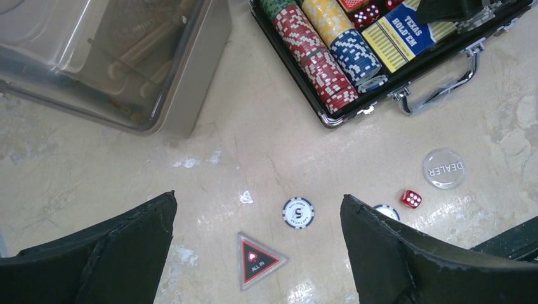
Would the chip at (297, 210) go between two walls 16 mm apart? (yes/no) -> no
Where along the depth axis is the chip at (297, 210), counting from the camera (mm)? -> approximately 349 mm
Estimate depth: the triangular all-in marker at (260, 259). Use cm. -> approximately 34.0 cm
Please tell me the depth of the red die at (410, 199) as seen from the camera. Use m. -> approximately 0.329 m
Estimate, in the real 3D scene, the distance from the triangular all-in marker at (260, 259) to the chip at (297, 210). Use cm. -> approximately 7.7 cm
